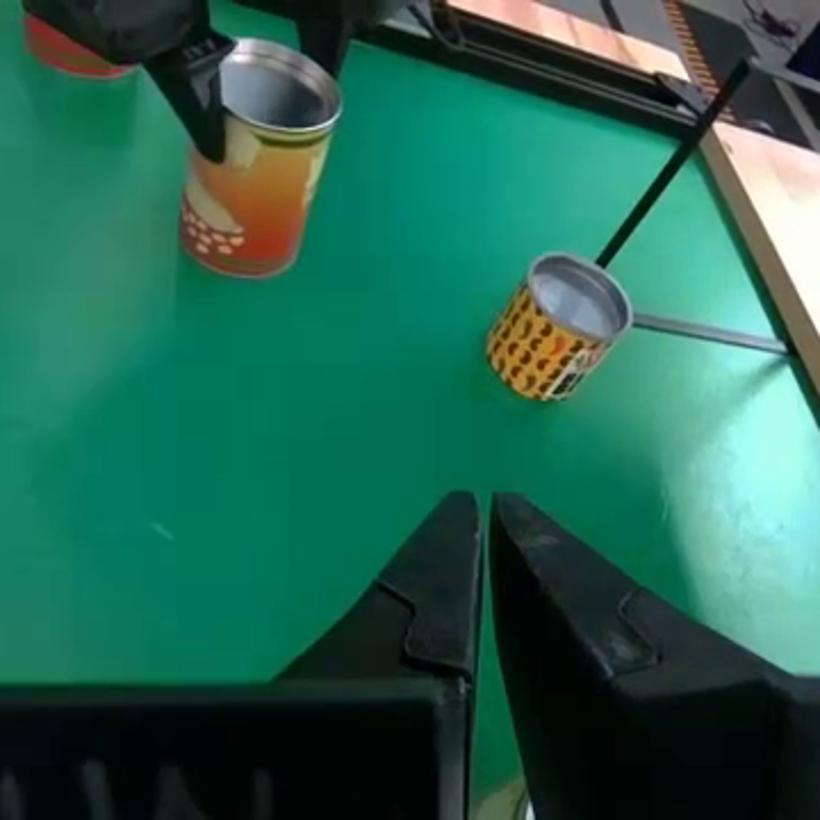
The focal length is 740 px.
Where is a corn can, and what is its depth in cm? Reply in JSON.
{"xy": [253, 190], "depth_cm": 36.0}
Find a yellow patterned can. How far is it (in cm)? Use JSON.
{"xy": [566, 317], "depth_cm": 40.4}
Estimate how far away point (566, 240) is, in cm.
53.7
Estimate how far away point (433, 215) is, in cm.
49.8
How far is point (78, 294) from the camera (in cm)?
36.0
